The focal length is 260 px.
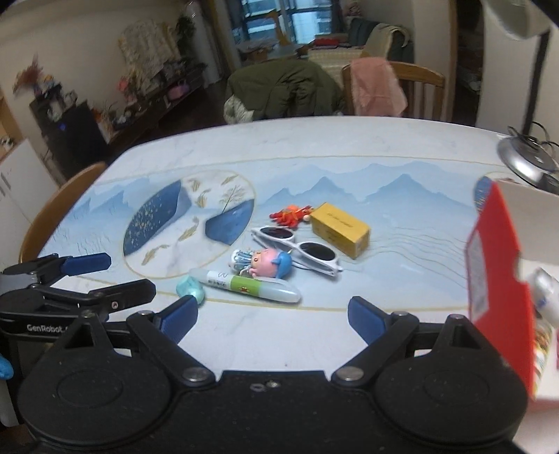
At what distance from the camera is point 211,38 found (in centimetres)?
352.6

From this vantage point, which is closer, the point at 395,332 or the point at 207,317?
the point at 395,332

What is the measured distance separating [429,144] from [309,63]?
0.827 m

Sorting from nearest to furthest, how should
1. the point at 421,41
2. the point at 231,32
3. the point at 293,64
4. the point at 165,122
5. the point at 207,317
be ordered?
the point at 207,317, the point at 293,64, the point at 421,41, the point at 165,122, the point at 231,32

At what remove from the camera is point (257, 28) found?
349.8cm

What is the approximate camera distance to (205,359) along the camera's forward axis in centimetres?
24.8

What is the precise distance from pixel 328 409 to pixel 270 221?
32.5 centimetres

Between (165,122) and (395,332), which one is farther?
(165,122)

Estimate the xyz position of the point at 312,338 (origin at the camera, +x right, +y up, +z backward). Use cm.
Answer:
(3.7, -9.9, -24.5)

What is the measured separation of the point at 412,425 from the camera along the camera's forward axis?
0.036 metres

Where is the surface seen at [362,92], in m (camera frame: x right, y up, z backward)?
(0.361, 0.605, -0.908)

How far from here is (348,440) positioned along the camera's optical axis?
0.037 m

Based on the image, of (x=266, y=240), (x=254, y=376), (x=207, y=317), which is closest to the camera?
(x=254, y=376)

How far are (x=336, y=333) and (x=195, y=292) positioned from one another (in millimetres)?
161

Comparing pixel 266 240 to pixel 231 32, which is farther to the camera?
pixel 231 32

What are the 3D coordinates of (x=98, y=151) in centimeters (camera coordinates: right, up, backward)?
(-170.4, 84.9, -199.1)

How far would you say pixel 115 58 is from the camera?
7.074ft

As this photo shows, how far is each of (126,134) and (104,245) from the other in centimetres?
265.4

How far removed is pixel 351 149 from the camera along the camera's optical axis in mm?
448

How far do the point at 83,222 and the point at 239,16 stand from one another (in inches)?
191.08

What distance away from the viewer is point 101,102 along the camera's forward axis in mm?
2157

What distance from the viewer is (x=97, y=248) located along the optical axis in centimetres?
41.2

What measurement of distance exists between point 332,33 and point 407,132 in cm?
440.5
